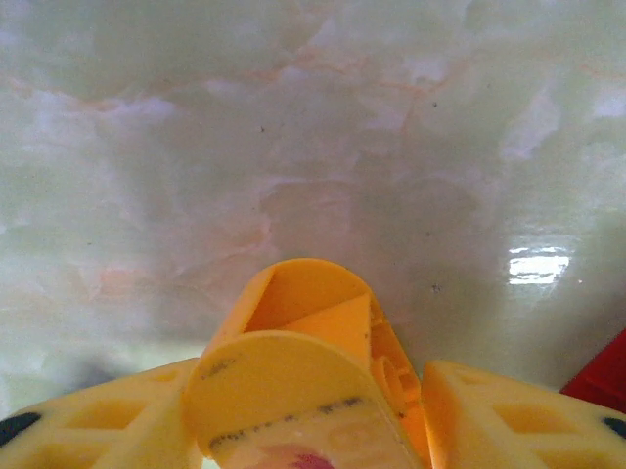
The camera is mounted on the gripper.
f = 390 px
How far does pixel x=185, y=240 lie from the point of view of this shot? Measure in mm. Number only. 95
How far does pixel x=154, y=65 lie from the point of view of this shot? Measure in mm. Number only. 81
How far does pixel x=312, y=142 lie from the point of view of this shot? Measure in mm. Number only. 82
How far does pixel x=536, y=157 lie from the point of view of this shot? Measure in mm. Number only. 77
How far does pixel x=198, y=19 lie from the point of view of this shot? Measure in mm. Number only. 77
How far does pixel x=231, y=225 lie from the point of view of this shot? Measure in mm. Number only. 92
